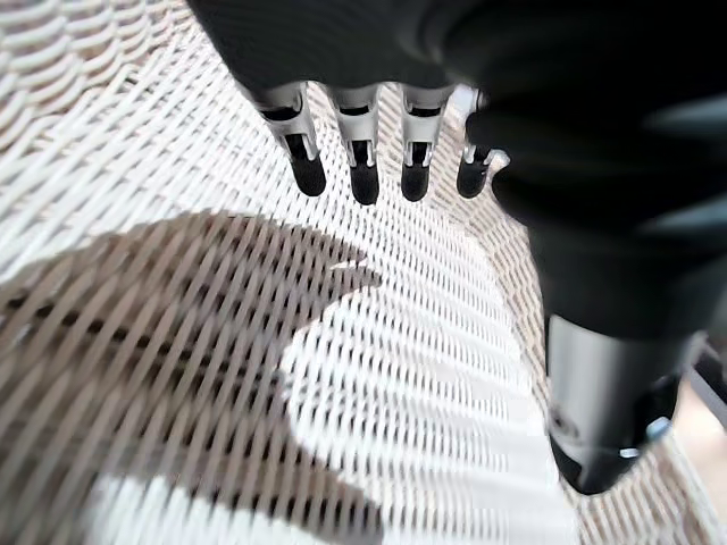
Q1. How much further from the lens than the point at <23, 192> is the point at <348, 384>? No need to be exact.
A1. 45 millimetres more distance.

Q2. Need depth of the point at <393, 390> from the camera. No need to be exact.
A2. Estimated at 166 millimetres.

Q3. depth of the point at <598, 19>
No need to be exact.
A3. 40 millimetres from the camera.

